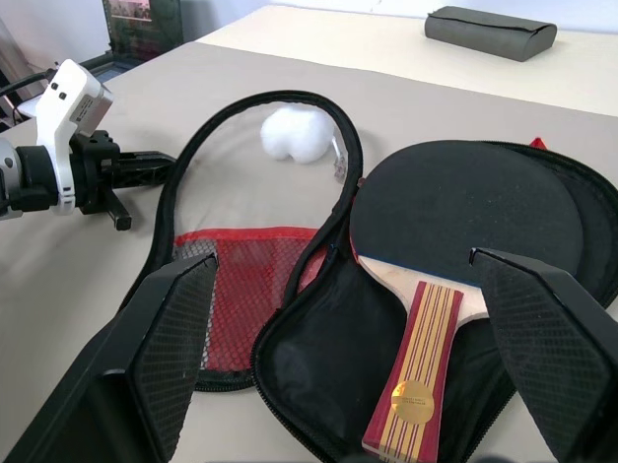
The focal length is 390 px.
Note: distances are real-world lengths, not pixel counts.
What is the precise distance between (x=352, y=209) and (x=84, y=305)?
20.8 cm

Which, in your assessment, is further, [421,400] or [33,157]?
[33,157]

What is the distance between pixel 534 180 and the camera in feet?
0.963

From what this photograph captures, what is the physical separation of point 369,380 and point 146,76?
57.1 centimetres

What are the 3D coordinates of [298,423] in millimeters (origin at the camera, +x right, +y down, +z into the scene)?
(-5, 94, 190)

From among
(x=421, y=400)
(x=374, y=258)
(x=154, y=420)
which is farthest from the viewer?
(x=374, y=258)

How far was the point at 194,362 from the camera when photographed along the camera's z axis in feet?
0.282

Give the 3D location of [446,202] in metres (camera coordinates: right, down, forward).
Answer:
(0.103, -0.022, 0.292)

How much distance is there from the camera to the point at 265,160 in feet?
1.217

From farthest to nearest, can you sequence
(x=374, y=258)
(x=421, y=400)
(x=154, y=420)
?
(x=374, y=258)
(x=421, y=400)
(x=154, y=420)

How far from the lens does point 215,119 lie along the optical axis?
0.390 meters

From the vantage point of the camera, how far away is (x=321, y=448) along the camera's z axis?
18.3cm

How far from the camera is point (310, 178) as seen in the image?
0.340 m

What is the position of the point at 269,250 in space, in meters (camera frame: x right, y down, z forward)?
(-0.028, 0.014, 0.280)

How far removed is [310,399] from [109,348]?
157 mm

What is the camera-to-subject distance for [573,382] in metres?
0.067

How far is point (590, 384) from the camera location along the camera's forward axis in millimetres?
63

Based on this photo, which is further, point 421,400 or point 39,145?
point 39,145

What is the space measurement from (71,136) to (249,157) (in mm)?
151

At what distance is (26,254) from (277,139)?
0.786 ft

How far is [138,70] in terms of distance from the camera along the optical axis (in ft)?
2.013

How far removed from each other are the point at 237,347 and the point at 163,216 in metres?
0.148

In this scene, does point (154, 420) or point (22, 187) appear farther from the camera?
point (22, 187)
